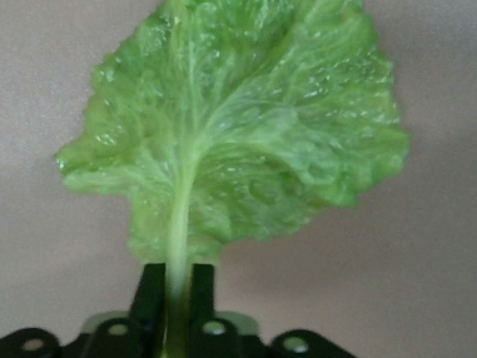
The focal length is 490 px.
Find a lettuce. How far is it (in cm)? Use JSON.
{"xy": [242, 117], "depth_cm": 16.8}
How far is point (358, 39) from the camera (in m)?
0.17
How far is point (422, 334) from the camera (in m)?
0.20
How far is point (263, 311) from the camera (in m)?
0.21
